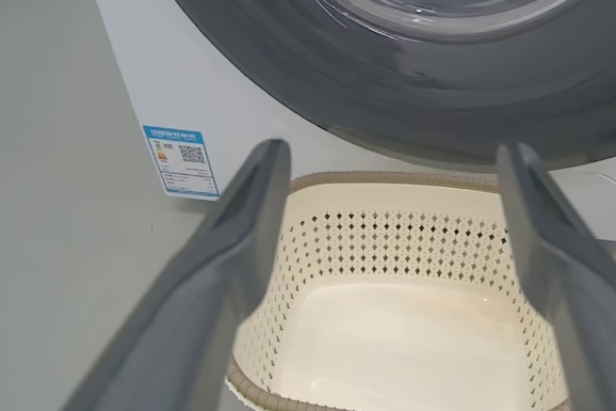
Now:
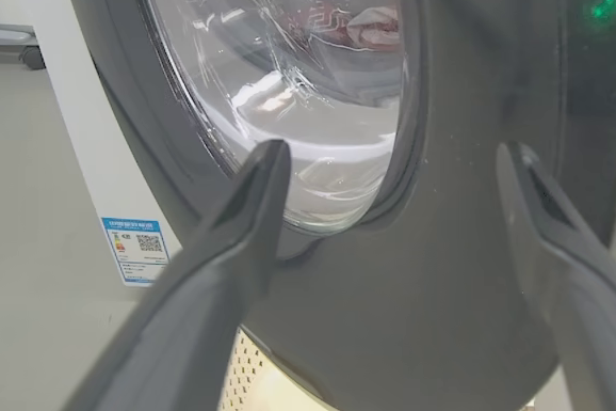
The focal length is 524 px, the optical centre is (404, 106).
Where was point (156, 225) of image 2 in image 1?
[198, 136]
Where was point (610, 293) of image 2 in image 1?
on the gripper
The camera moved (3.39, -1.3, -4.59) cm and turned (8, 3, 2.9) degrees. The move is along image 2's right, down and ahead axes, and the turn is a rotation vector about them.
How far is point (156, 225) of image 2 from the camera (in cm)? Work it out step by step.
Same point in image 1: (198, 136)
Lens distortion: small
Without the rotation = (198, 136) rotated by (-8, -3, -2.9) degrees = (165, 224)
Shift in x = 165 - 156 = 9 px, too small to triangulate
Depth by eye: about 57.8 cm
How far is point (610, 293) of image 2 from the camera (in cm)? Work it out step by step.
Same point in image 1: it moves with the camera, so can't triangulate
Depth by eye: about 6.9 cm
